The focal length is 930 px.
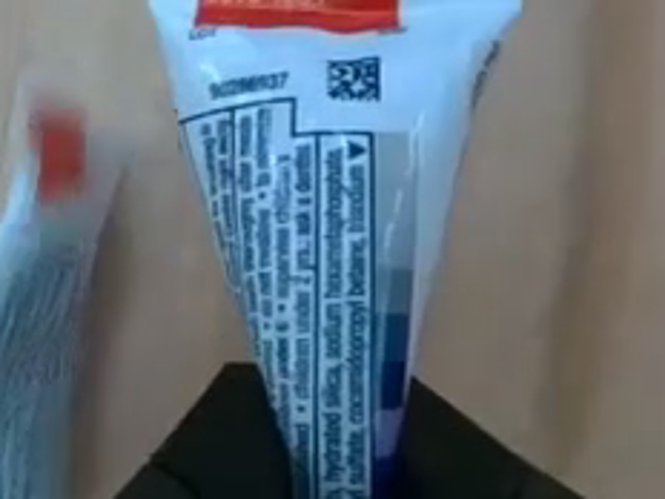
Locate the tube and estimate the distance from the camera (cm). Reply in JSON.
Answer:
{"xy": [328, 167], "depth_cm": 8.3}

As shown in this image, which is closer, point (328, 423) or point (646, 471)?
point (328, 423)

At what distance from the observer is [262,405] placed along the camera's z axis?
0.09 m

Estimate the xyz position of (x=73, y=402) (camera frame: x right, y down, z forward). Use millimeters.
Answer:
(-37, 22, 130)

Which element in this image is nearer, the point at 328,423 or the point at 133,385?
the point at 328,423

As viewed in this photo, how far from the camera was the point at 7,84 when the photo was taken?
131 millimetres

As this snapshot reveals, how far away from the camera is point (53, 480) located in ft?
0.41

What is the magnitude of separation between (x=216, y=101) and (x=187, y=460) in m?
0.03

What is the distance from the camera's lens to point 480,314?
13.6cm

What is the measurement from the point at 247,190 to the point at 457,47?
0.90 inches

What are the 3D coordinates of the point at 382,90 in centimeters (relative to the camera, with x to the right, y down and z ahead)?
(0.4, -1.4, 8.4)

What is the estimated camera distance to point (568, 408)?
136 millimetres

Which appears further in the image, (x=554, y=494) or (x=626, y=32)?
(x=626, y=32)

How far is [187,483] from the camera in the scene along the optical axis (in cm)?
7.1

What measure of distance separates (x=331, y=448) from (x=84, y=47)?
7.8 cm

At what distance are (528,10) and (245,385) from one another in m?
0.07

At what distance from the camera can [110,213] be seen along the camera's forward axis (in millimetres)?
132

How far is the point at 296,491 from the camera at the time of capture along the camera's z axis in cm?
8.0
